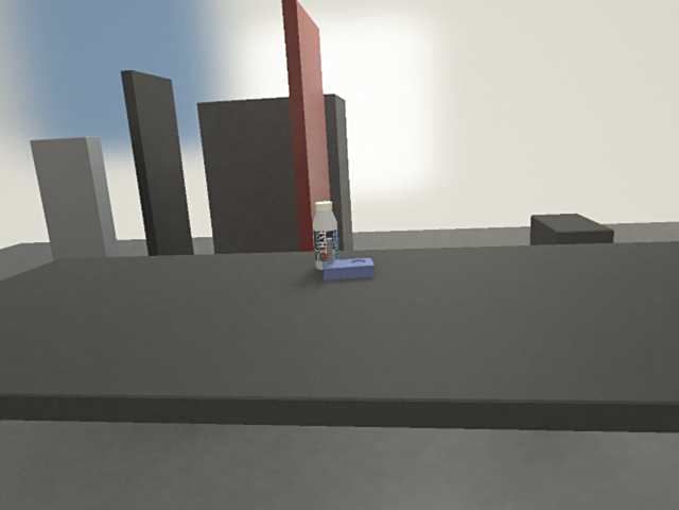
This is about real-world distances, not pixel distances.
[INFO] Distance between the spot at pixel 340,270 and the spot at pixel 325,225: 10 centimeters
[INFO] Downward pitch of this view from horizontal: 13°
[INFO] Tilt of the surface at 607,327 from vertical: 90°
